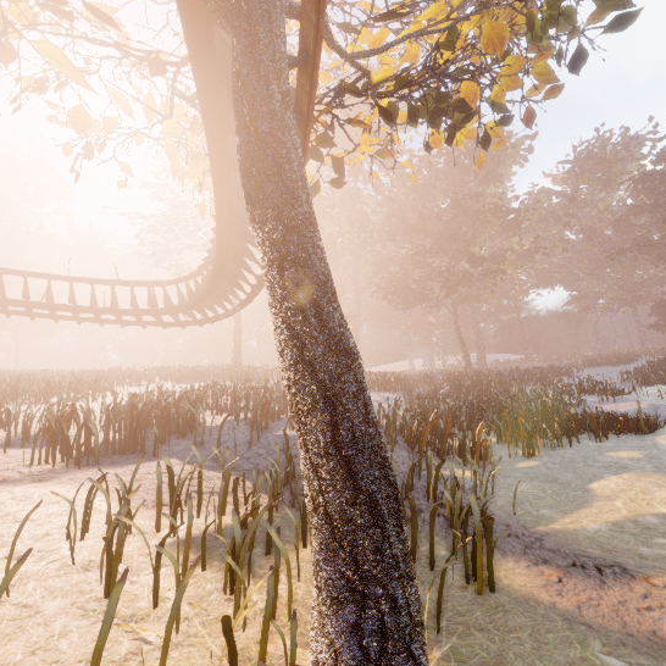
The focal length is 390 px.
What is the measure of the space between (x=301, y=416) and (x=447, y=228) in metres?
40.3

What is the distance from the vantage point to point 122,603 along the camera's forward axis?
431 cm

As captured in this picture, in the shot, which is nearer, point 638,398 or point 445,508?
point 445,508

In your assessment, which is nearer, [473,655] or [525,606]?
[473,655]

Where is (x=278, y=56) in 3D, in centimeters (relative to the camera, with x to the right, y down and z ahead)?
(-48, -248, 346)

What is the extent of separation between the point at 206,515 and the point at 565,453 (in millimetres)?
9766

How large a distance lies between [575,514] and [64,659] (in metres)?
7.27

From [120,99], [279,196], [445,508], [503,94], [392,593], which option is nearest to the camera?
[392,593]

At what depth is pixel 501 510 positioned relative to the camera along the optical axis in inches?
275

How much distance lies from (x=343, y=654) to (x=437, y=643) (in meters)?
1.88

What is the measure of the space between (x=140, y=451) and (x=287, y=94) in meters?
9.13

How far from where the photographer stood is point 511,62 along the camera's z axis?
332 inches

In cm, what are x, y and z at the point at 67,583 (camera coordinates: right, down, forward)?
(-297, 281, 463)

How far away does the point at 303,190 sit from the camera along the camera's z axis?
333cm

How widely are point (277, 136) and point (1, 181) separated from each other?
69.7 m

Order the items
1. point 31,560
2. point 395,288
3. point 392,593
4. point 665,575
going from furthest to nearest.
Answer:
point 395,288 → point 31,560 → point 665,575 → point 392,593

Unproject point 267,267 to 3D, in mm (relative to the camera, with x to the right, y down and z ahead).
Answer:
(-537, -549, 3267)

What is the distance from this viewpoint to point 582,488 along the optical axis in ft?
26.1

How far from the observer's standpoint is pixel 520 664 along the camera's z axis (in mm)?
3461

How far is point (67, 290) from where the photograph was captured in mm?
72817

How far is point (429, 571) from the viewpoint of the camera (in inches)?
194

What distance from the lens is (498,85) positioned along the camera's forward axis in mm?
8582

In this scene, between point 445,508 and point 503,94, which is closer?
point 445,508
